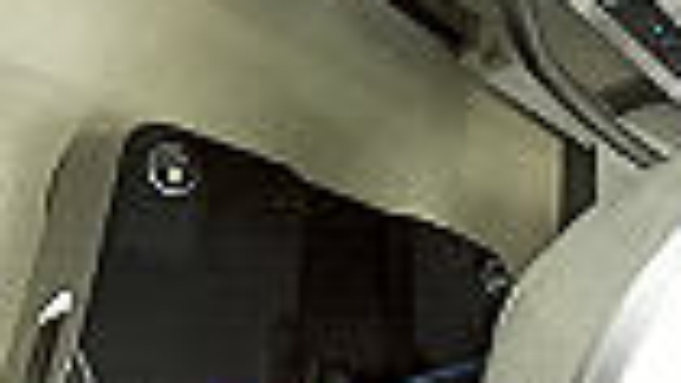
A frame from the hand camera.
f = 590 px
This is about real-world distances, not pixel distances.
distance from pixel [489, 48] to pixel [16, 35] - 0.91 metres
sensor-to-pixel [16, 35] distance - 0.85 metres
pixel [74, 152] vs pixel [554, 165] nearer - pixel [74, 152]
